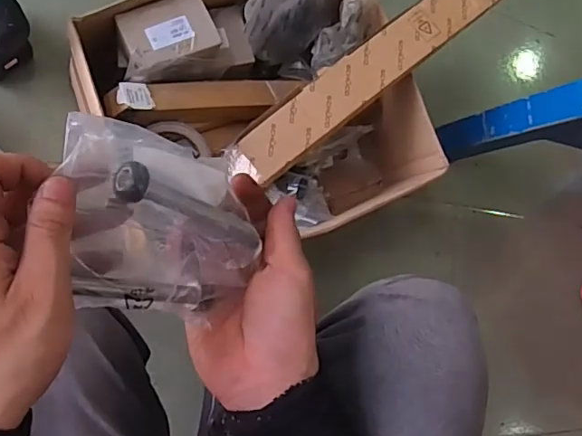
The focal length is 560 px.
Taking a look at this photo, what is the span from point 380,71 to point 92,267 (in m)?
0.479

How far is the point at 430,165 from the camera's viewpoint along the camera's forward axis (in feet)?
2.320

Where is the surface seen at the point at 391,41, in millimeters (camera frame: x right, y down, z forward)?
(130, -220, 665)

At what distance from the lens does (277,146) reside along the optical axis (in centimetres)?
66.0

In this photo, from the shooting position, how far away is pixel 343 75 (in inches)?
26.06

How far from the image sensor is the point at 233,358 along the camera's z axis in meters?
0.325

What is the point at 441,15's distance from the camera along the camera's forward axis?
2.193ft

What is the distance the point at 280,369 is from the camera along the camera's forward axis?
31.7 cm

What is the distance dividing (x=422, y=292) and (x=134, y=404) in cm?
25.0

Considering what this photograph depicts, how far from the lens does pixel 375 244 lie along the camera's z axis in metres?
0.910

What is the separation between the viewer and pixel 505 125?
2.486ft

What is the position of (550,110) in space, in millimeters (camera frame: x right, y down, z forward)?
(348, -150, 677)

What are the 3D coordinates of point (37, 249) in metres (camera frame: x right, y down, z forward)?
(-0.117, 0.013, 0.239)

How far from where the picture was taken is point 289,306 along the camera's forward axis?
1.056 ft
